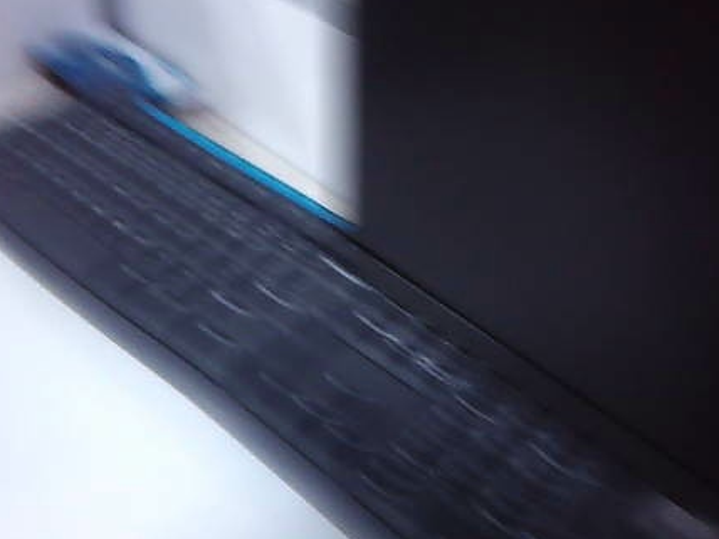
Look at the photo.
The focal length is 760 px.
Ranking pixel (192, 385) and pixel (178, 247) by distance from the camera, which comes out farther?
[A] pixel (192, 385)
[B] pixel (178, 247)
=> B
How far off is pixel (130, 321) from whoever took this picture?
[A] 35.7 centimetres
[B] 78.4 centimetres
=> A
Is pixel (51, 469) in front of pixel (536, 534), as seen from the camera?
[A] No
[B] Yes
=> A
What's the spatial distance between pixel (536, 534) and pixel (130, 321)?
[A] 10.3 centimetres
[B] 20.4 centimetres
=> B
